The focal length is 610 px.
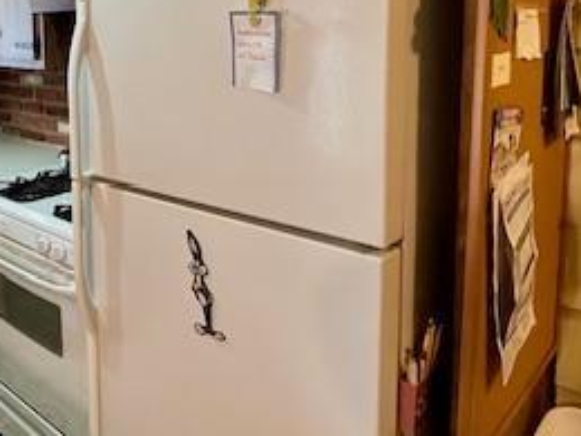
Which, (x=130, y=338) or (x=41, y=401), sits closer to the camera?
(x=130, y=338)

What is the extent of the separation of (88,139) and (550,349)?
120 cm

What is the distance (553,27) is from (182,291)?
3.10ft

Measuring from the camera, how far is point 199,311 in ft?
4.31

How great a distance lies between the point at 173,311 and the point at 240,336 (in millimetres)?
179

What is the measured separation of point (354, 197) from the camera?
1.06 meters

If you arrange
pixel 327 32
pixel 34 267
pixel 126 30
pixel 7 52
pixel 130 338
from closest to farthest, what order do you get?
pixel 327 32, pixel 126 30, pixel 130 338, pixel 34 267, pixel 7 52

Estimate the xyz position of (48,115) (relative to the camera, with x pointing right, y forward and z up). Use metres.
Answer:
(-1.19, 2.82, 0.49)

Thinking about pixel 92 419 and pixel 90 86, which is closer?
pixel 90 86

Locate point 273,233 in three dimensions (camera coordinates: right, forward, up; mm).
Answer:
(-41, 1157, -23)

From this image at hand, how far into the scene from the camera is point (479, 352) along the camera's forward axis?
4.25ft

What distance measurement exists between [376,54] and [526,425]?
1086 millimetres

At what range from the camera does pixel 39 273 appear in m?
1.80

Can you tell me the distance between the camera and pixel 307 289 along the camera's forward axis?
116 centimetres

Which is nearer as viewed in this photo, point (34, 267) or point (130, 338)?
point (130, 338)

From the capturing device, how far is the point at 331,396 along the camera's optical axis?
1196 mm

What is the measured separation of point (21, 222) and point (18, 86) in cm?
141

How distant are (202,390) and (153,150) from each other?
0.51 meters

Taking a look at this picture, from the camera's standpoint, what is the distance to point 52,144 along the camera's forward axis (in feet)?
9.30

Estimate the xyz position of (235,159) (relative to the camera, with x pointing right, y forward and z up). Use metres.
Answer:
(-0.11, 1.17, 0.11)

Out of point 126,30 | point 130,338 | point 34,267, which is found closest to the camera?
point 126,30

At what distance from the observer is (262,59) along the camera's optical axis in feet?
3.51

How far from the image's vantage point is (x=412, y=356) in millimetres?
1204
